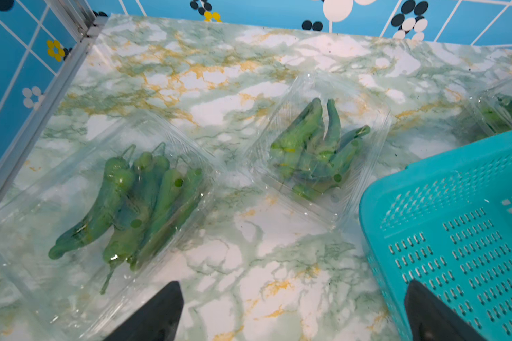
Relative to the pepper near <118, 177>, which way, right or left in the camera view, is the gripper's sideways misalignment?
Right

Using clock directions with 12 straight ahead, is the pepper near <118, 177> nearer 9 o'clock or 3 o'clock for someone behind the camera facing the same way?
9 o'clock

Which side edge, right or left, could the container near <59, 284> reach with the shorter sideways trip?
Left

